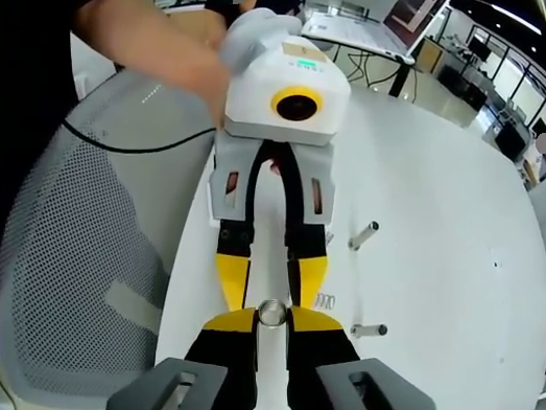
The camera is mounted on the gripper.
Operator: From the camera's point of view, which is nearer: the surface at <184, 217> or the surface at <259, 295>? Return JSON.
Robot: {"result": "surface at <259, 295>"}
Operator: Work out which of the surface at <159, 183> and the surface at <392, 219> is closer to the camera. Return JSON.
Robot: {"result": "surface at <159, 183>"}
Operator: Does the gap between the lens and the spring located at <325, 301> exceed 50 cm? Return JSON.
Robot: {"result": false}
